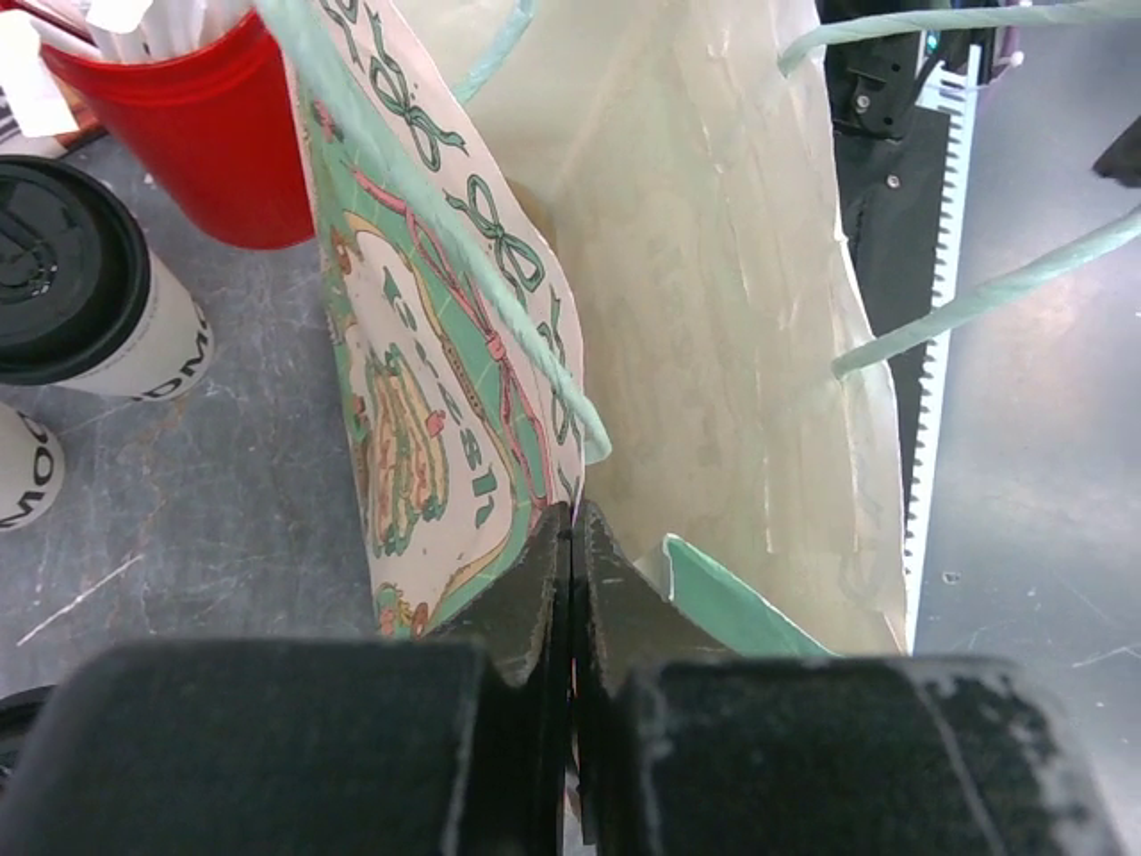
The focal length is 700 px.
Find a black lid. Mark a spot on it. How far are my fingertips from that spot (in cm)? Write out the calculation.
Where the fingertips would meet: pixel (573, 518), depth ≈ 14.9 cm
Black lid: pixel (73, 245), depth ≈ 26.0 cm
Forward = object depth − fingertip depth = 26.0 − 14.9 = 11.1 cm
Right of the fingertips ≈ -18.9 cm
Down from the fingertips ≈ -8.8 cm
Total distance = √(forward² + right² + down²) = √(11.1² + (-18.9)² + (-8.8)²) = 23.6 cm
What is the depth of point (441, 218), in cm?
15.3
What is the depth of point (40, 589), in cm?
35.0
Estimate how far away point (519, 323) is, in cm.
14.4
